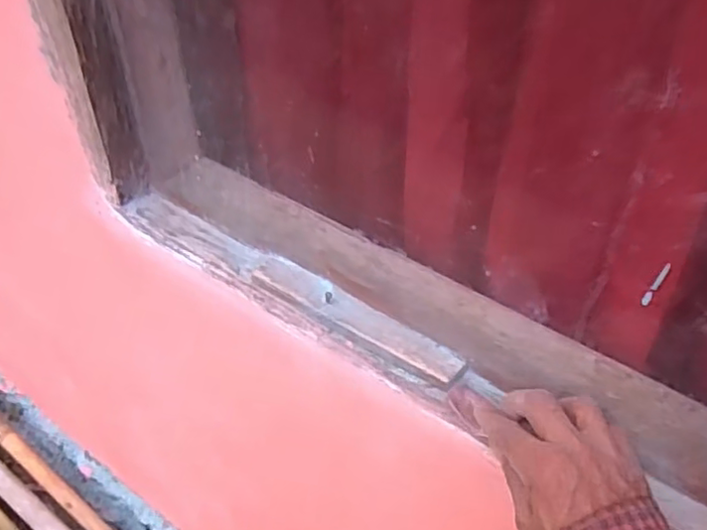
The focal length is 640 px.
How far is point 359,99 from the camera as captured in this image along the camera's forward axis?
0.624 meters

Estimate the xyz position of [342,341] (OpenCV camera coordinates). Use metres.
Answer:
(-0.009, 0.059, 0.486)

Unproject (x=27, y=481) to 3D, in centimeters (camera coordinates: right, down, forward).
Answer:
(-68.7, 45.7, 133.7)

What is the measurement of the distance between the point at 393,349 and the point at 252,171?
0.269 meters

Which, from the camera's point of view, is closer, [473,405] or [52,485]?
[473,405]

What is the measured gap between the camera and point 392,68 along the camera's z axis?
1.983 ft

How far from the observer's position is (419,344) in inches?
18.27

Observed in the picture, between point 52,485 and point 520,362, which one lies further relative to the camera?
point 52,485

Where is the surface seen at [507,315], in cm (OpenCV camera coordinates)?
(11.7, 3.8, 48.2)

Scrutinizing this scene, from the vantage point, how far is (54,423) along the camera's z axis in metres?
1.433

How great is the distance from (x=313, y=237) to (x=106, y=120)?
0.198m

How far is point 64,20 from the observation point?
18.46 inches

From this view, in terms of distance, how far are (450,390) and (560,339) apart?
0.092m

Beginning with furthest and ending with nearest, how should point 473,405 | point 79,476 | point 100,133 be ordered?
point 79,476
point 100,133
point 473,405

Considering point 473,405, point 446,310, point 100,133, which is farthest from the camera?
point 100,133

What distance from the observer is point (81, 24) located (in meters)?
0.475

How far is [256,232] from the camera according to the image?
1.799 feet

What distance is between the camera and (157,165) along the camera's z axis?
1.921 feet

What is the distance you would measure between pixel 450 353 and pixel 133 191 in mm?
326

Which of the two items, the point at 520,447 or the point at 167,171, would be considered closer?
the point at 520,447

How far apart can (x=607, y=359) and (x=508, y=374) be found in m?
0.073

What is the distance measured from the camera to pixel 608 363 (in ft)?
1.492

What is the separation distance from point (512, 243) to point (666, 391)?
0.148 meters
